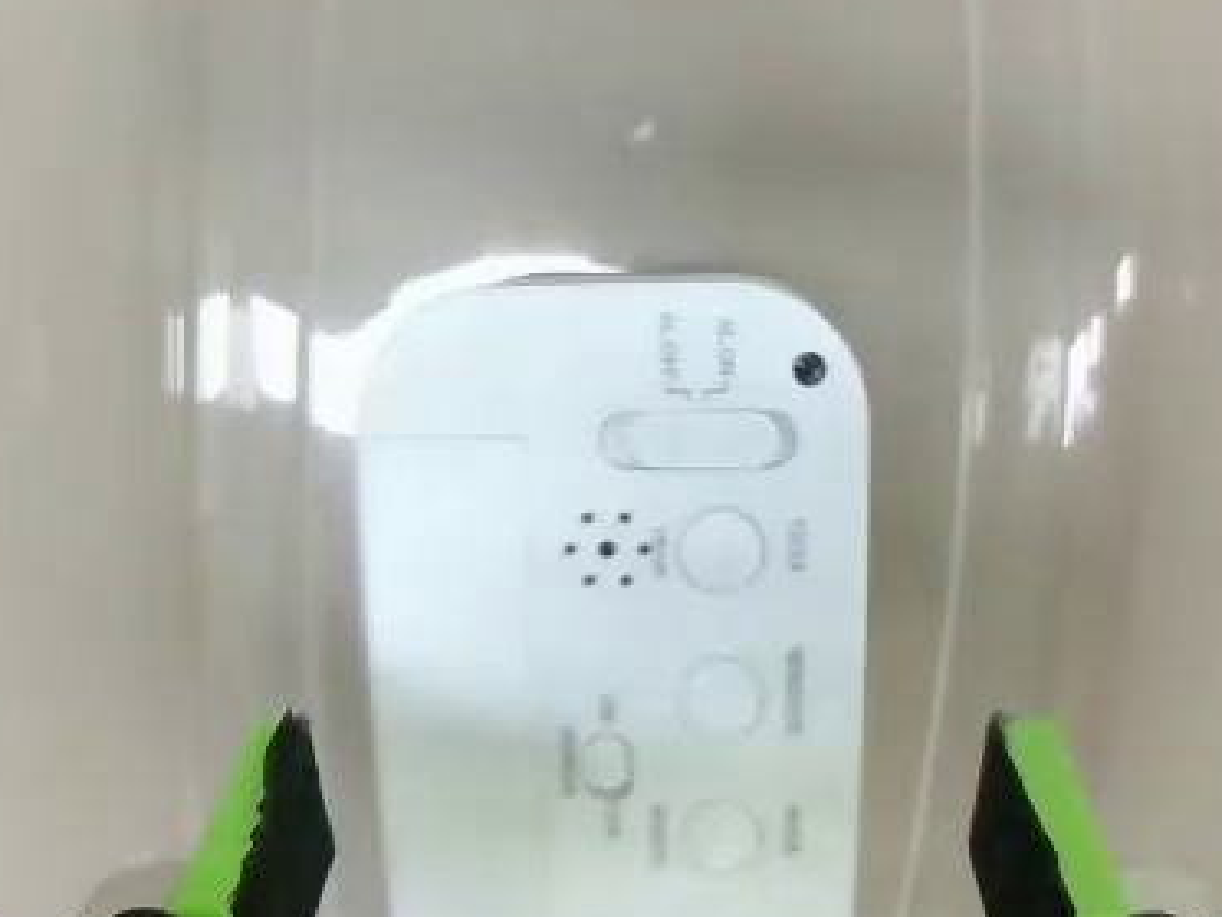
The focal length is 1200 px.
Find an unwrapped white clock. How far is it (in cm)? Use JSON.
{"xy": [619, 691], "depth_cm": 15.9}
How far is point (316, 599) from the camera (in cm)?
21.5
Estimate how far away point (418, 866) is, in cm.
16.6
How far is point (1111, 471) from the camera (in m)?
0.199
